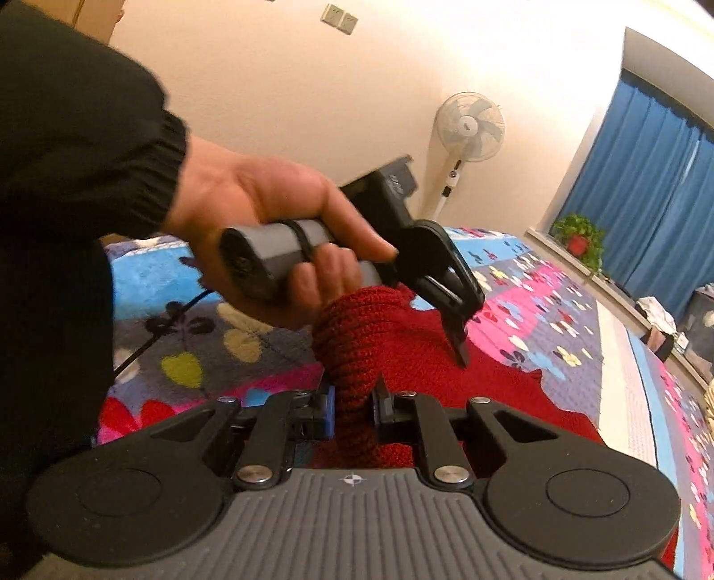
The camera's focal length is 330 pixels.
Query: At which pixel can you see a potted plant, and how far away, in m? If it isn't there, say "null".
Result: column 580, row 237, 1.8 m
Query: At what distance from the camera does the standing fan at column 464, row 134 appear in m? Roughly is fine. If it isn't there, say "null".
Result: 1.7 m
